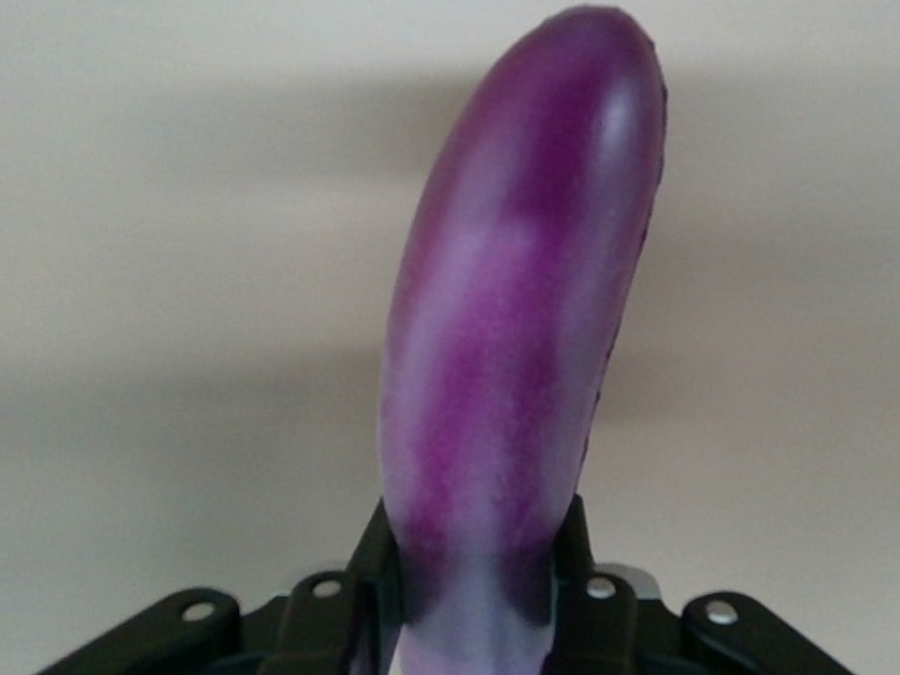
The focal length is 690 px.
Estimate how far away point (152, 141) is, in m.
0.212
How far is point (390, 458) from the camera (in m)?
0.129
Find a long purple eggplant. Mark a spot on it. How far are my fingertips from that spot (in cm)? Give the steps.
Where the fingertips would meet: at (480, 533), depth ≈ 16.4 cm
Long purple eggplant: at (531, 220), depth ≈ 10.9 cm
Ahead = object depth - fingertip depth = 10.9 - 16.4 = -5.5 cm
Right of the fingertips ≈ 1.2 cm
Down from the fingertips ≈ -7.0 cm
Distance = √(ahead² + right² + down²) = √((-5.5)² + 1.2² + (-7.0)²) = 9.0 cm
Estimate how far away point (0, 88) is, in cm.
20.5
